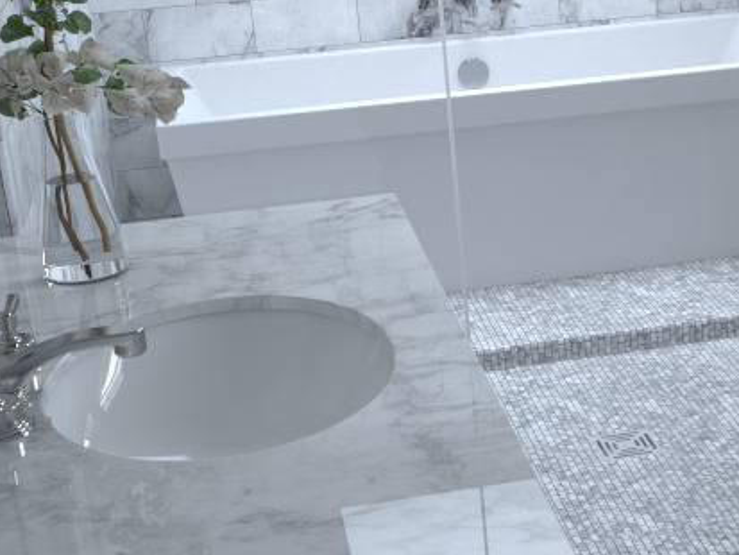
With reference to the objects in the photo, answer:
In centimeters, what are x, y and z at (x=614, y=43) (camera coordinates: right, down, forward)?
(99, -95, 641)

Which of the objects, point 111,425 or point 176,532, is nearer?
point 176,532

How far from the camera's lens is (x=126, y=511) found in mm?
1593

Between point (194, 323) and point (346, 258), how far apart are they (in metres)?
0.25

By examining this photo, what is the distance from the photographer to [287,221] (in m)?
2.52

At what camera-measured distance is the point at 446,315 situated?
203 centimetres

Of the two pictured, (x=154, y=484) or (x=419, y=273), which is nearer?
(x=154, y=484)

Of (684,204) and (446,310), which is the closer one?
(446,310)

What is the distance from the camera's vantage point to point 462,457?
5.33 feet

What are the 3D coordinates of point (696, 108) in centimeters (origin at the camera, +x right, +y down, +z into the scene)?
(119, -62, 573)

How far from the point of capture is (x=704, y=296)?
18.0 feet

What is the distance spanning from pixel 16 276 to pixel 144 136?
439cm

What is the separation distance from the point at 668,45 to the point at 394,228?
4261mm

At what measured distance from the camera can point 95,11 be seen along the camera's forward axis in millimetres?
6751

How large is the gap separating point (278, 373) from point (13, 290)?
423 millimetres

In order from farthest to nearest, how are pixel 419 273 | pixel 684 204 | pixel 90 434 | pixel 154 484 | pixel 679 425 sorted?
pixel 684 204, pixel 679 425, pixel 419 273, pixel 90 434, pixel 154 484

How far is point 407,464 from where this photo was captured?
162 cm

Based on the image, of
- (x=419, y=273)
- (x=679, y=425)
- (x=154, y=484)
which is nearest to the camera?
(x=154, y=484)

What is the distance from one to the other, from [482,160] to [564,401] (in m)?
1.04

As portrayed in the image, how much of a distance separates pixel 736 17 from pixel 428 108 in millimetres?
1592

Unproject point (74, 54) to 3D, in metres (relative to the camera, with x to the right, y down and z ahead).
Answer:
(-0.39, -0.29, 2.18)

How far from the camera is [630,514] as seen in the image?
4.60 metres

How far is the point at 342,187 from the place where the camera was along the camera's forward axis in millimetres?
5771
